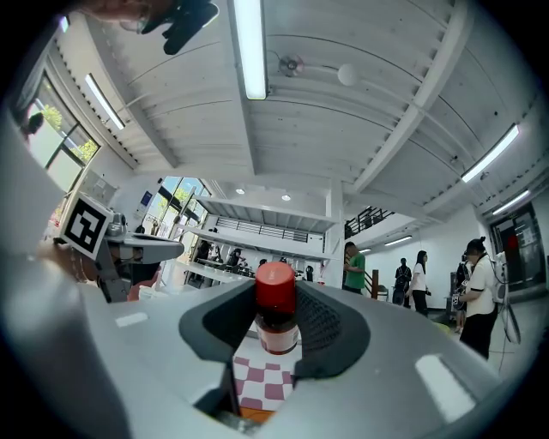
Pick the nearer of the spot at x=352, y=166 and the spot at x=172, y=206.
the spot at x=352, y=166
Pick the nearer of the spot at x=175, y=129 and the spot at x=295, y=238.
the spot at x=175, y=129
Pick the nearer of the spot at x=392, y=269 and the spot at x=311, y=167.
the spot at x=311, y=167
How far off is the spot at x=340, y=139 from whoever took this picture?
4.8 ft
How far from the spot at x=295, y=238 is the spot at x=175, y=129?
23.3 ft
